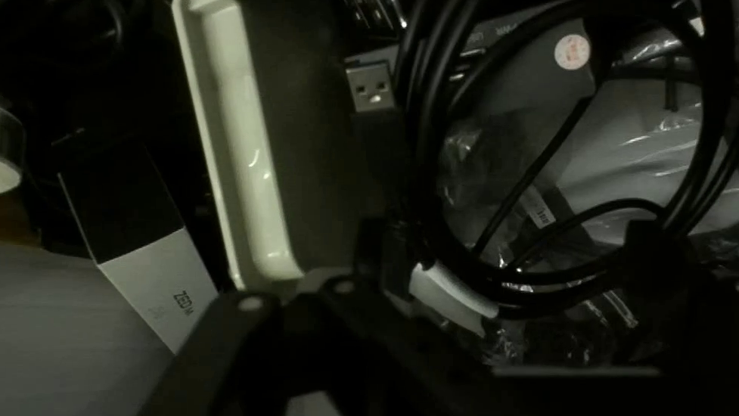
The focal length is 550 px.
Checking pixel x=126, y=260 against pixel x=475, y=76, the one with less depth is pixel x=475, y=76.
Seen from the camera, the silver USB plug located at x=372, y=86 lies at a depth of 6.9 inches.
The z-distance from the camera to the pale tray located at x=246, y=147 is 7.0 inches.
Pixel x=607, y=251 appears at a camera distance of 11.0 inches.
